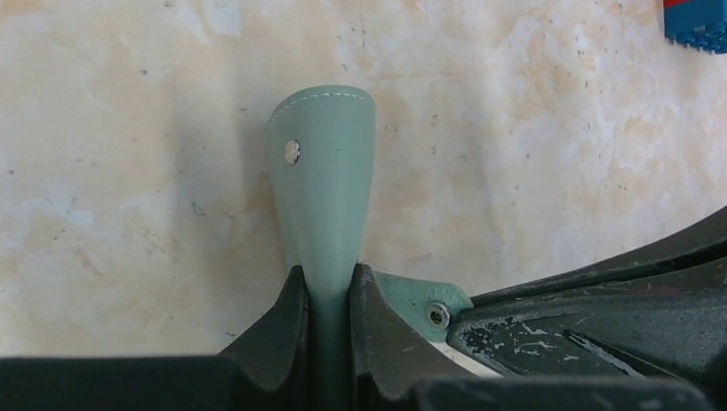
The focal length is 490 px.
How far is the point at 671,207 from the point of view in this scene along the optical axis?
32.3cm

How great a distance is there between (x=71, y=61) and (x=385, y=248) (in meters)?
0.134

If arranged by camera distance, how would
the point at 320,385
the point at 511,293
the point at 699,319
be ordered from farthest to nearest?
the point at 511,293 > the point at 699,319 > the point at 320,385

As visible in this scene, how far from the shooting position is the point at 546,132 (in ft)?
0.859

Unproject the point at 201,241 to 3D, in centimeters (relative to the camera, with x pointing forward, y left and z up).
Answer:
(16.7, 5.7, -1.3)

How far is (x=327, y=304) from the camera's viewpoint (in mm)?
117

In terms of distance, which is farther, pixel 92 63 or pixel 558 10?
pixel 558 10

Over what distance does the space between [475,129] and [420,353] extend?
0.171m

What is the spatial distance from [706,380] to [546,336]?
0.042 m

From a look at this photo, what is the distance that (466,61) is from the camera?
234 mm

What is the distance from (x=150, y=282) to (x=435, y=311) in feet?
0.314

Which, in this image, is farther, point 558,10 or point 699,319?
point 558,10

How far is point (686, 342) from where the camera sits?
0.451 feet

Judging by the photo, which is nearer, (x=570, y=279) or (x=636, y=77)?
(x=570, y=279)

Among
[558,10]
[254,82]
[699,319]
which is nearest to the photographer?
[699,319]

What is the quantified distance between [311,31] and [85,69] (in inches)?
3.33

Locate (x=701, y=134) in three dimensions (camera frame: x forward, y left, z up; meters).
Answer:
(0.344, -0.231, 0.048)

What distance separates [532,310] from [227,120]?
12.1 cm

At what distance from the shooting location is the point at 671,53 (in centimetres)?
32.8

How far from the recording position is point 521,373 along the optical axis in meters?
0.155

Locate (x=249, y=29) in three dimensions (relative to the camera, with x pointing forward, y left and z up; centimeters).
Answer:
(17.9, 4.3, 6.6)

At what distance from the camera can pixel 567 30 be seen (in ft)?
0.898

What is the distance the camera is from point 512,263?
246 millimetres
